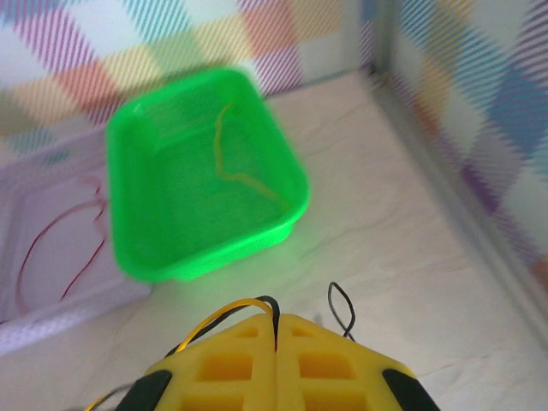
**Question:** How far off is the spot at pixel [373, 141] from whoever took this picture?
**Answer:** approximately 22.3 inches

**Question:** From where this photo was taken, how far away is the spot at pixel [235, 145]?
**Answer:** approximately 24.3 inches

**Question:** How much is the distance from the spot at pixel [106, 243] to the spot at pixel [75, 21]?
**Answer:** approximately 14.1 inches

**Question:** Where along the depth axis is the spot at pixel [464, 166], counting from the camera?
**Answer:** approximately 21.1 inches

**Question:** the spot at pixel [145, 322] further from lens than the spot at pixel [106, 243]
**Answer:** no

